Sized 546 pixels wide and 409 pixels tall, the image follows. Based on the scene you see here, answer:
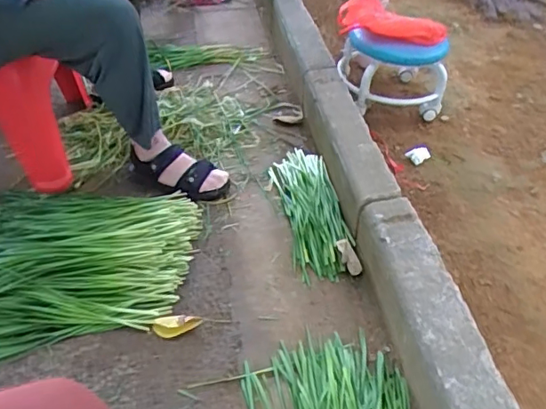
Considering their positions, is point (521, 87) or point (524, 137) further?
point (521, 87)

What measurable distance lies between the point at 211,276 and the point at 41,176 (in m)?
0.502

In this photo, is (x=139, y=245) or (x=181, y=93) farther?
(x=181, y=93)

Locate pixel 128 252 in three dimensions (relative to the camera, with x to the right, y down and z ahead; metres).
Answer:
(-0.255, 0.084, 0.943)

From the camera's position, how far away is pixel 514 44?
5.515 feet

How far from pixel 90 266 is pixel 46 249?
90mm

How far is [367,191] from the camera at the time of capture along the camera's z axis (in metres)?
0.996

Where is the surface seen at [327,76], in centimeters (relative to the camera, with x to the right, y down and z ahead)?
(13.4, -31.2, 130.4)

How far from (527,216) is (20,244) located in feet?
3.336

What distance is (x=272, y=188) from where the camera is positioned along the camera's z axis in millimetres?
1197

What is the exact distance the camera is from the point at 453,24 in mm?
1742

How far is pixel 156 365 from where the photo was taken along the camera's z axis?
0.867m

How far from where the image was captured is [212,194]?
1170 millimetres

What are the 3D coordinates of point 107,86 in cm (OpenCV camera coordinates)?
(-32.0, -22.8, 102.9)

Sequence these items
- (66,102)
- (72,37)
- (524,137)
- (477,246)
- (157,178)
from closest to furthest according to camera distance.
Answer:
1. (72,37)
2. (477,246)
3. (157,178)
4. (524,137)
5. (66,102)

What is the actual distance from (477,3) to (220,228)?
49.98 inches

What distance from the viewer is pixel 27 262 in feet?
3.029

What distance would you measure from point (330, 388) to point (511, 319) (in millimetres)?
370

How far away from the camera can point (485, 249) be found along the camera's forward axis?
1.059m

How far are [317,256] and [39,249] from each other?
20.07 inches

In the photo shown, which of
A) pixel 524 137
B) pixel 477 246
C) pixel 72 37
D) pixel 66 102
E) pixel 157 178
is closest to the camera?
pixel 72 37

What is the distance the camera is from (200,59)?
1.645 metres
